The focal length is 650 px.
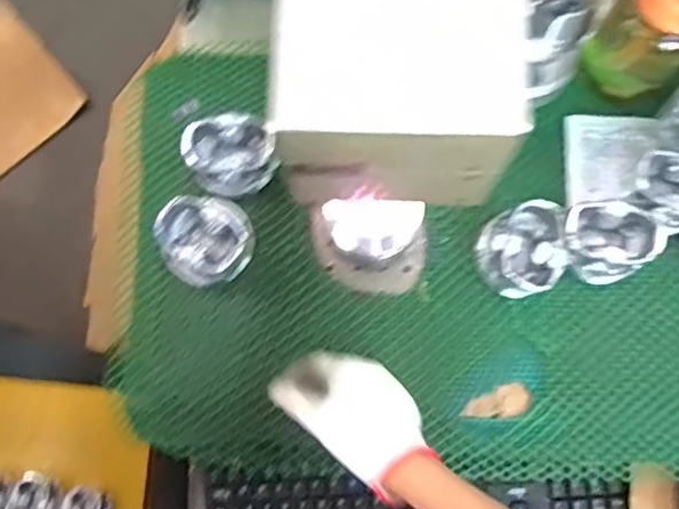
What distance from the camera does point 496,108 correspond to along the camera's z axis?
24.4 centimetres

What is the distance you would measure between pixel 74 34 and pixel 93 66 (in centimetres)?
11.7

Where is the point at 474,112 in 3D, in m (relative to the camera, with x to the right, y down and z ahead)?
(0.051, -0.053, 0.246)

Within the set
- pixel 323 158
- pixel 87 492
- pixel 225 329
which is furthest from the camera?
pixel 87 492

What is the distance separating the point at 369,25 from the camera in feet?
0.834

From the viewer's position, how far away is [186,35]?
0.699 metres

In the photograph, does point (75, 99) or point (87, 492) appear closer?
point (87, 492)

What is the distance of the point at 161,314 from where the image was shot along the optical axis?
2.053ft

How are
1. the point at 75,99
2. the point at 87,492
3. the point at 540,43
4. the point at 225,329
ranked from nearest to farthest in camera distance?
the point at 540,43
the point at 225,329
the point at 87,492
the point at 75,99

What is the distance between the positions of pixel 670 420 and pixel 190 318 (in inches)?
18.04

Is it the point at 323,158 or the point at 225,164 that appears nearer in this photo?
the point at 323,158

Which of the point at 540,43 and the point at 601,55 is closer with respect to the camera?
the point at 540,43

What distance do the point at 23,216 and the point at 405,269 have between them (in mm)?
1109

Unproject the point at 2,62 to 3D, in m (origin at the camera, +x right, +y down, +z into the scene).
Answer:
(-0.766, -0.437, 1.480)

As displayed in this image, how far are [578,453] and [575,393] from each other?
56 millimetres

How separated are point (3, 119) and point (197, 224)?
3.503ft

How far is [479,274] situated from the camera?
62.1 cm

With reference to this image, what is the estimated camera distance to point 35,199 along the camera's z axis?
4.695 ft

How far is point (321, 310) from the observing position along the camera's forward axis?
620 mm

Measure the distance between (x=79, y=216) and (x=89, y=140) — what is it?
0.565ft

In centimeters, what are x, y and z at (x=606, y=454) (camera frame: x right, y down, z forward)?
(24.7, 18.5, 60.3)

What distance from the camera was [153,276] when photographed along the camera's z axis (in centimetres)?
63.3

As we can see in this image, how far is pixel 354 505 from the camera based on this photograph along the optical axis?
657 mm
